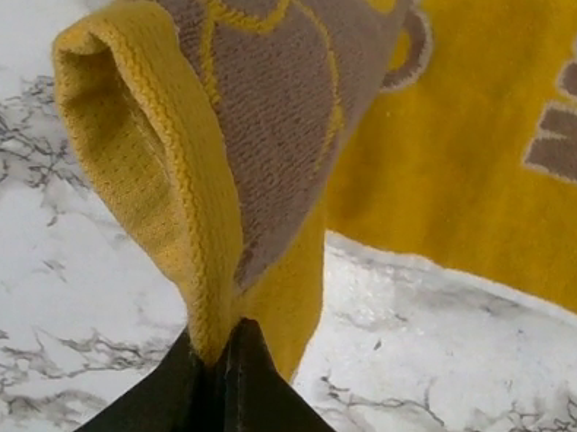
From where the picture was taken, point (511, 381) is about 30.7 cm away.
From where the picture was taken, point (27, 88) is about 33.7 cm away.
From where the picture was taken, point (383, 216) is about 29.3 cm away.
